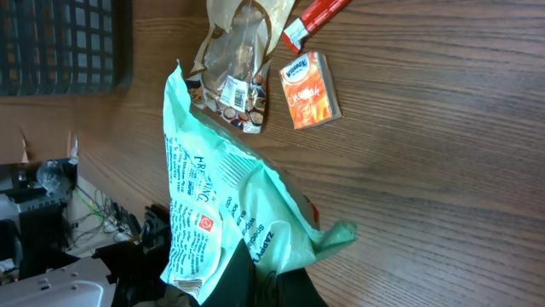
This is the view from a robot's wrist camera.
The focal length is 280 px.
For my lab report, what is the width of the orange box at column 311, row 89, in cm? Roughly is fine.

Around 6 cm across.

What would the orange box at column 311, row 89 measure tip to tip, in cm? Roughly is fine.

Approximately 8 cm.

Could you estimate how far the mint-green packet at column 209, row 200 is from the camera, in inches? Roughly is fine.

The camera is 4 in from the mint-green packet at column 209, row 200.

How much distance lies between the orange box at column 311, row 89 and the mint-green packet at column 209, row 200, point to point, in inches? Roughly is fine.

Somewhere around 9 in.

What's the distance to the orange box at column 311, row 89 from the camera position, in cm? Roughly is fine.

The camera is 31 cm from the orange box at column 311, row 89.

